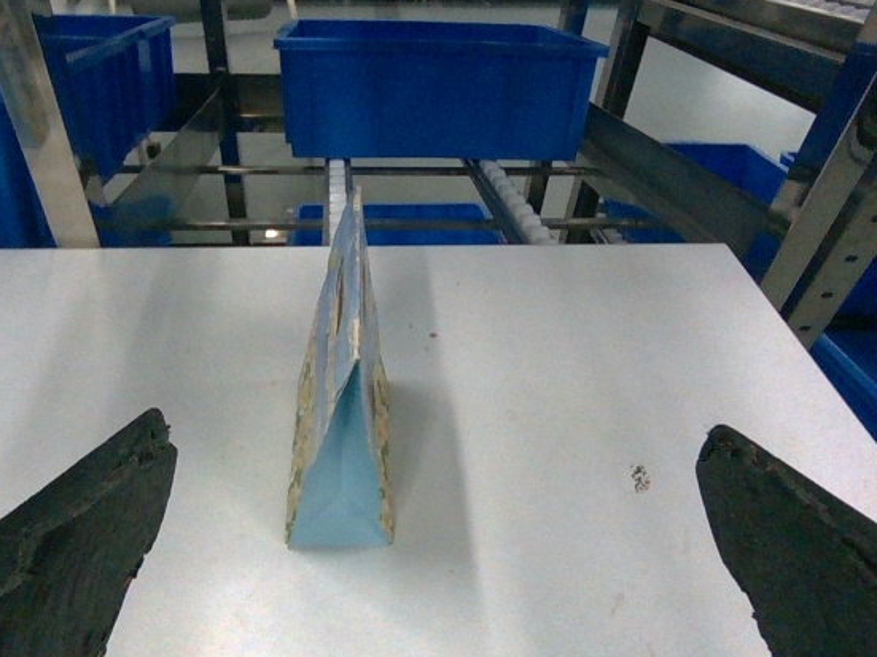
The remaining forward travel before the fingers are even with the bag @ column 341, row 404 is 0.128 meters.
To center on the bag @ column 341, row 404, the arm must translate left.
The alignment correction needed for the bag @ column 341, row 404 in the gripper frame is 0.028 meters left and 0.104 meters down.
